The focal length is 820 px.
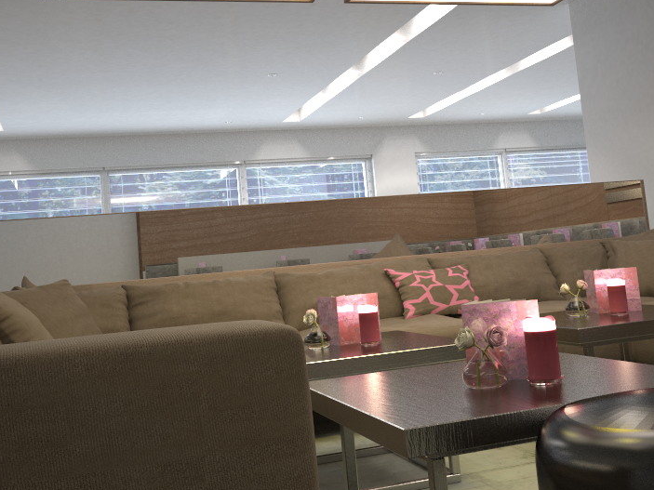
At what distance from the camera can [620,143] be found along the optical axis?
5.75 metres

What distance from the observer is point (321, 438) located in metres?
3.34

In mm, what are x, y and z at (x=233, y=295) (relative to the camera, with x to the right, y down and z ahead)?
(-416, 222, 3722)

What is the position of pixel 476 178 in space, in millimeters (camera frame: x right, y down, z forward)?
(2165, -968, 11827)

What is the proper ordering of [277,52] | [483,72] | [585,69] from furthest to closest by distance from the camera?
[483,72] → [277,52] → [585,69]

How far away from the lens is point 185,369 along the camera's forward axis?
0.81 m

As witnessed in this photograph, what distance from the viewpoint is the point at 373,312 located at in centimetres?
267

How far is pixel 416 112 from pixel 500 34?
3.53 meters

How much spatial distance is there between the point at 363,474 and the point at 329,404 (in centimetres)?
109

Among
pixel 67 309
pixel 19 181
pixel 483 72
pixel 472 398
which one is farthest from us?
pixel 19 181

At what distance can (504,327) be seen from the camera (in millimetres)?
1717

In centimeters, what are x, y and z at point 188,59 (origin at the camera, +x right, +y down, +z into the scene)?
(-117, -157, 685)

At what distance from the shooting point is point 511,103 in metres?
10.3

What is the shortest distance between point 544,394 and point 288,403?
802 millimetres

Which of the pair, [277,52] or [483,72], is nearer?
[277,52]

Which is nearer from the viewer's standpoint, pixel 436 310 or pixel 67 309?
pixel 67 309

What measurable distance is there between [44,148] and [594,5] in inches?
268

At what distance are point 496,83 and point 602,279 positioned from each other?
626 centimetres

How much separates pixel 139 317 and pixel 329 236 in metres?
1.07

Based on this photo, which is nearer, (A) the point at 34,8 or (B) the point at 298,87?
(A) the point at 34,8

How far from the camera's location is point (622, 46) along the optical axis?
18.4 ft

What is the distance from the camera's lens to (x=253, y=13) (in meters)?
5.75

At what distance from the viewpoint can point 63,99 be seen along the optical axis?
7945 mm
